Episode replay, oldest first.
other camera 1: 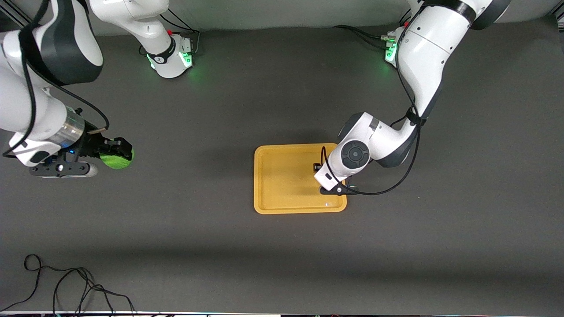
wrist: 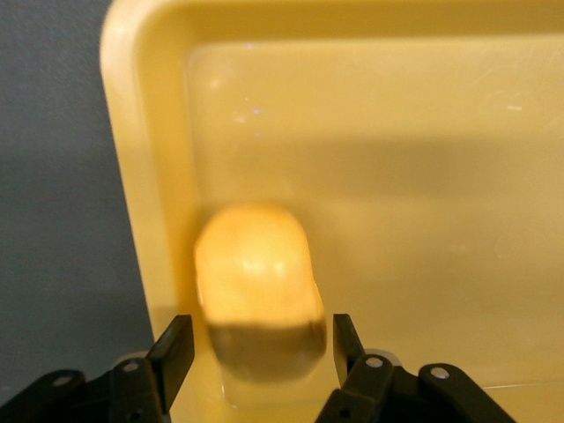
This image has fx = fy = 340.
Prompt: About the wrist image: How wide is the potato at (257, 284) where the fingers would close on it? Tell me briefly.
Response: Looks like 0.052 m.

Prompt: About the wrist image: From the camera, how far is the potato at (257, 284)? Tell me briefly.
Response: 0.143 m or so.

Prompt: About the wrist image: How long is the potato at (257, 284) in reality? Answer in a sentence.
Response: It comes to about 0.084 m.

